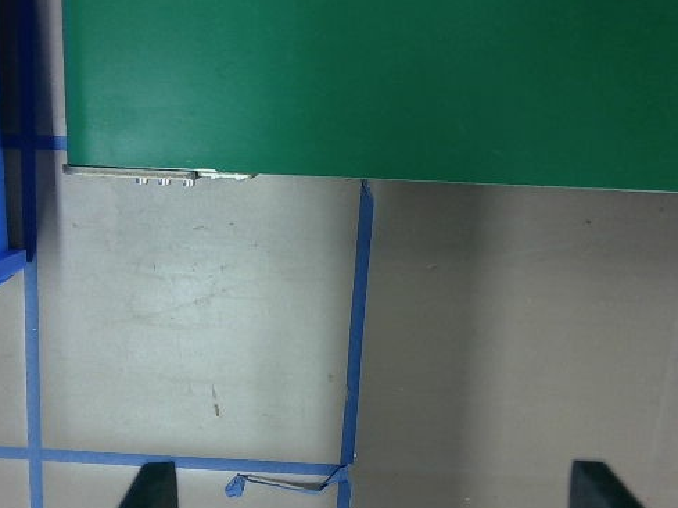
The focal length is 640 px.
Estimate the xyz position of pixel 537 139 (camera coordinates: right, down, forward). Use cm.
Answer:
(11.8, -6.8, 38.3)

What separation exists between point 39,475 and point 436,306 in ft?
1.09

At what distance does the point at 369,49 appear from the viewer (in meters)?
0.37

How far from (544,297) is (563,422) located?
0.10m

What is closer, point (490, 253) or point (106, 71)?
point (106, 71)

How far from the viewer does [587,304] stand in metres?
0.48

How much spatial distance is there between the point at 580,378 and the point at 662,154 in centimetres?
18.6

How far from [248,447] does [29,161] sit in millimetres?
264

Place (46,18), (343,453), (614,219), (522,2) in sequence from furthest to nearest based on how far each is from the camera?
1. (343,453)
2. (614,219)
3. (46,18)
4. (522,2)

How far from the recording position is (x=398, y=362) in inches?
19.10

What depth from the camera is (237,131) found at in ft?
1.23

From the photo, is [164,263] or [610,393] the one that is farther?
[610,393]

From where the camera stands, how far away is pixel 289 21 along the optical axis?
365 millimetres

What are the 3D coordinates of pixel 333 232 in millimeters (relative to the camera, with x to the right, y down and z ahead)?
(-4, -16, 463)

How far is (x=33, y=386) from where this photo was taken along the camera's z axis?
48.3 cm

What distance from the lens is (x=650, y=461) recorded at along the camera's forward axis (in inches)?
19.98

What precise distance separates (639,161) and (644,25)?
78mm

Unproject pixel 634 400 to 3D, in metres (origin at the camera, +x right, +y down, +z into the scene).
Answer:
(0.225, 0.112, 0.496)

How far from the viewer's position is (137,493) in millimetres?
129

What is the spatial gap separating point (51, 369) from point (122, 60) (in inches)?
9.68

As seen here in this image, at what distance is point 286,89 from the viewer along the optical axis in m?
0.37

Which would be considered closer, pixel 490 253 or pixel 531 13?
pixel 531 13

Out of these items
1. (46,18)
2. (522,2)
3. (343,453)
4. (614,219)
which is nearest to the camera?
(522,2)
